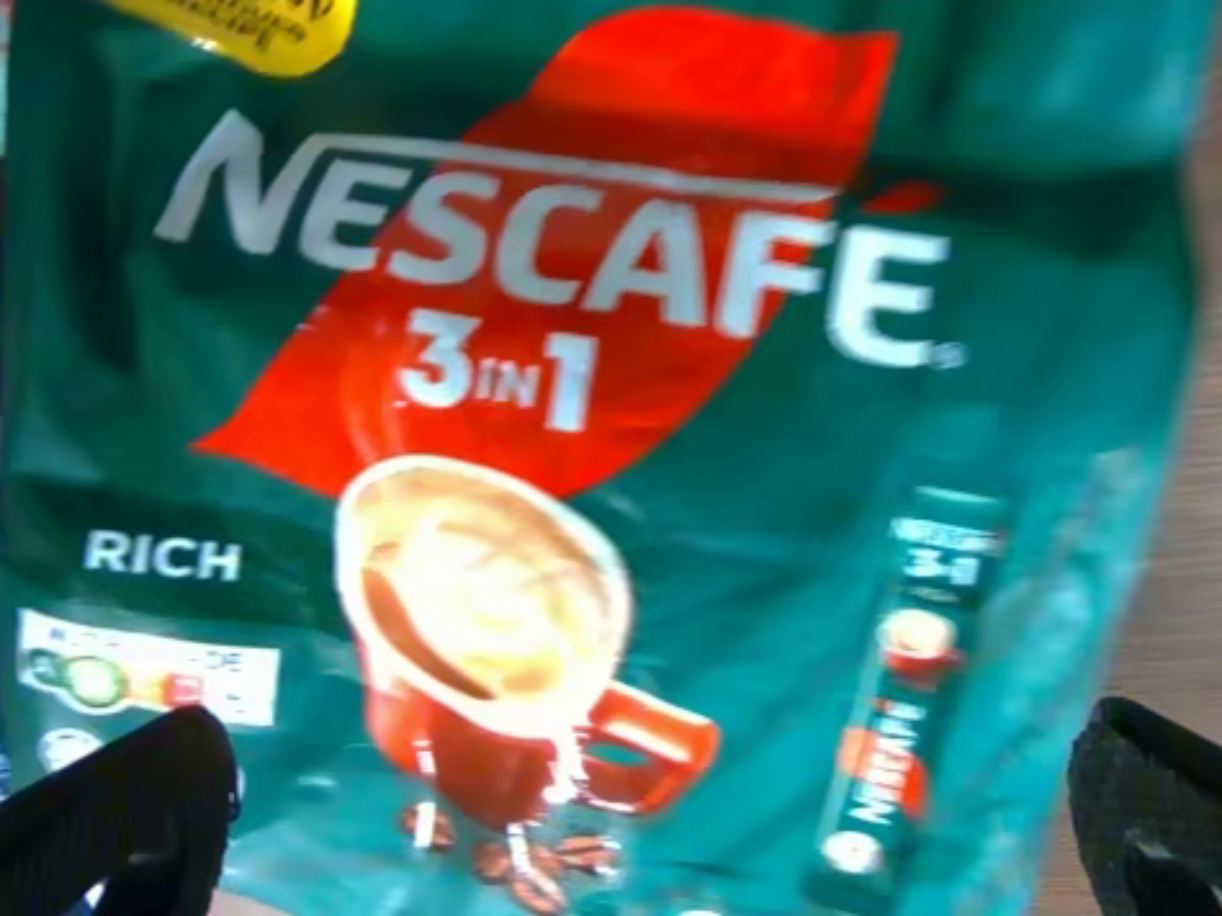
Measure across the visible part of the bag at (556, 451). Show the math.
True span ≈ 19.1 cm
Edge pixels: (6, 451), (1166, 451)
Apparent span = 1166 - 6 = 1160 px
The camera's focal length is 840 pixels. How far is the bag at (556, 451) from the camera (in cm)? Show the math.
Depth = focal length × true span / apparent span = 840 × 19.1 / 1160 = 13.8 cm
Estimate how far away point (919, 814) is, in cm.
13.7
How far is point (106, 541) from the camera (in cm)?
15.0
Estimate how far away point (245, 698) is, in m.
0.158
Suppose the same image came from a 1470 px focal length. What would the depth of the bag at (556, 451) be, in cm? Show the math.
Depth = focal length × true span / apparent span = 1470 × 19.1 / 1160 = 24.2 cm
